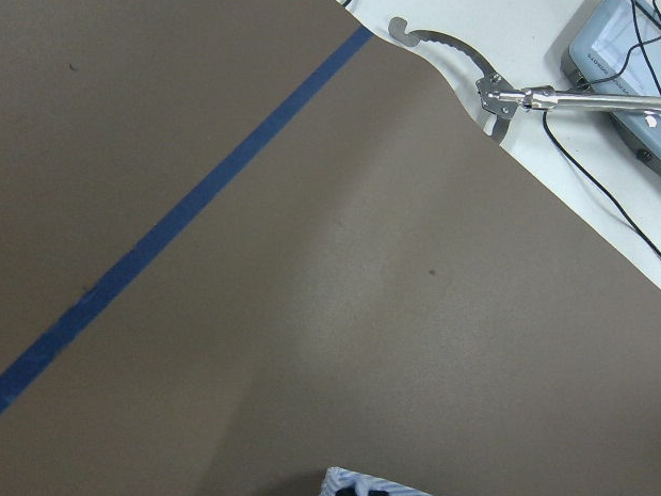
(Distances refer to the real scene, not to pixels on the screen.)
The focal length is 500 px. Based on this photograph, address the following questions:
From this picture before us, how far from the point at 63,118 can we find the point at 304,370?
0.524 feet

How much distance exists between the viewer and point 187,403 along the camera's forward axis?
8.06 inches

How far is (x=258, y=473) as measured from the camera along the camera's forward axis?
20.6 cm

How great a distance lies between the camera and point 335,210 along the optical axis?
0.266 metres

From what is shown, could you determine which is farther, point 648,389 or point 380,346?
point 648,389

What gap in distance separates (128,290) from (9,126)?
0.090 meters

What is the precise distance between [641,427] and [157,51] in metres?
0.351

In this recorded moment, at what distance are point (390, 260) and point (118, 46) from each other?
0.177m

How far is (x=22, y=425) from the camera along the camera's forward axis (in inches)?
7.09

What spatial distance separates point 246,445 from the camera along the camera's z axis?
208 mm

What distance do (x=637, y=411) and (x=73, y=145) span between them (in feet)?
1.134

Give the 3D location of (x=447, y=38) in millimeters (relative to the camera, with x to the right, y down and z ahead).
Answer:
(116, -207, 495)

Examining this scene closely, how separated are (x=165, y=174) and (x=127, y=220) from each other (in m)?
0.030

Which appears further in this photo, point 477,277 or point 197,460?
point 477,277

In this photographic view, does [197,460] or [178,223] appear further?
[178,223]

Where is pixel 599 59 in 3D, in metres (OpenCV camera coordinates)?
(0.306, -0.215, 0.566)

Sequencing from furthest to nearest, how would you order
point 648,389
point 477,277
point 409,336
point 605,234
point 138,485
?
point 605,234, point 648,389, point 477,277, point 409,336, point 138,485

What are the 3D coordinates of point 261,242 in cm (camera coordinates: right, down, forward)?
(-3.4, -0.3, 24.3)

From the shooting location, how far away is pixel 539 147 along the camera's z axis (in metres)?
0.524

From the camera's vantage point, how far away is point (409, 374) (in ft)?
0.820

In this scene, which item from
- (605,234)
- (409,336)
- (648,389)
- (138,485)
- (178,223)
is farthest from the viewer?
(605,234)

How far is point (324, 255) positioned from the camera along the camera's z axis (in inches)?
10.01

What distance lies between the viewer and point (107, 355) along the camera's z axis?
0.199 meters
